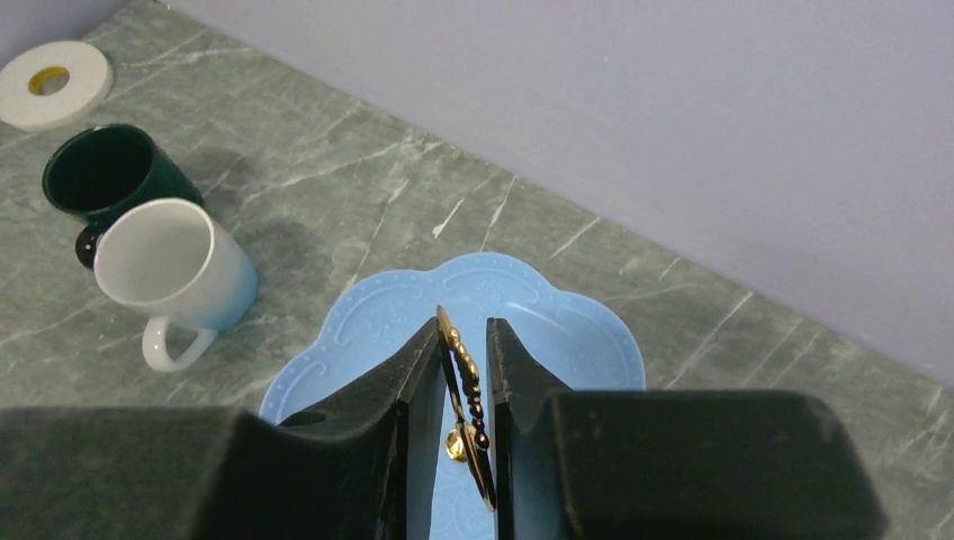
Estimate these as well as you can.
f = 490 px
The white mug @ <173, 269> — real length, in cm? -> 11.2
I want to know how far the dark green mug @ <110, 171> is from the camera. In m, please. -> 0.432
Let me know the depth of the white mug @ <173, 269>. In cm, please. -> 41.7
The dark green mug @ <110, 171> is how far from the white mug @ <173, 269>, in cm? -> 11.1
